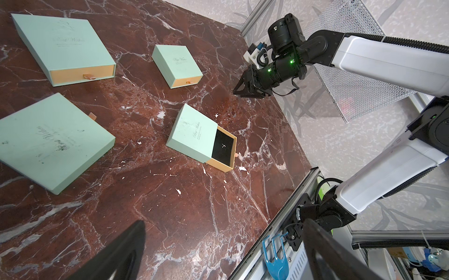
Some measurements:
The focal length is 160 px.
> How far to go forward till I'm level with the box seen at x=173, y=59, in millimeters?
358 mm
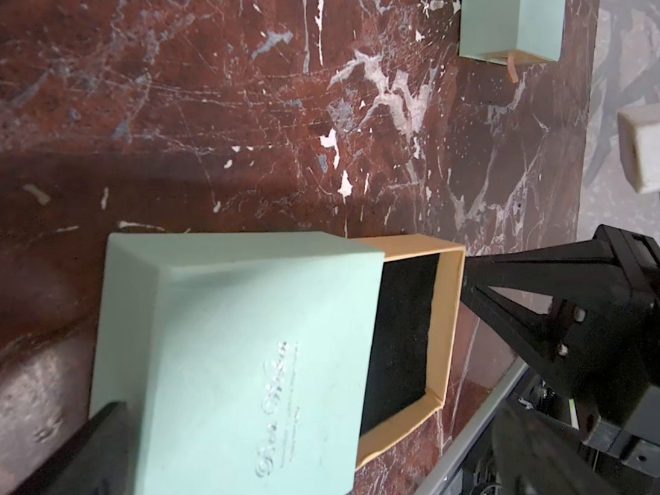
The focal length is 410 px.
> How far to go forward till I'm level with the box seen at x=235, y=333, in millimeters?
20 mm
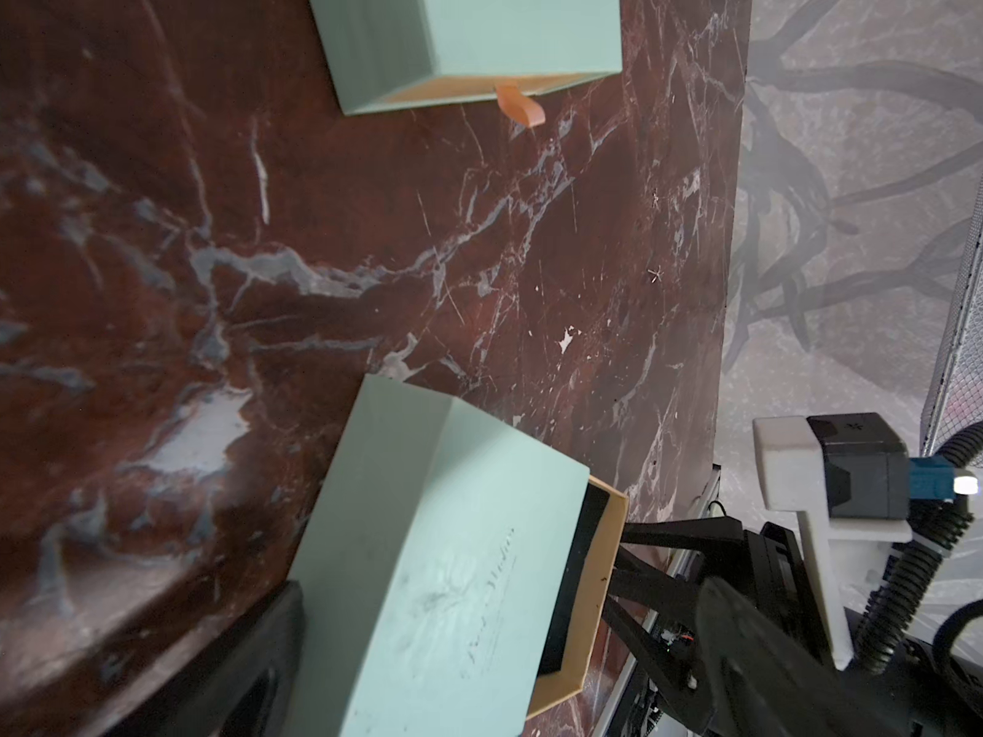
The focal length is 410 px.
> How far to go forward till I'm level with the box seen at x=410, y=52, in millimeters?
39 mm
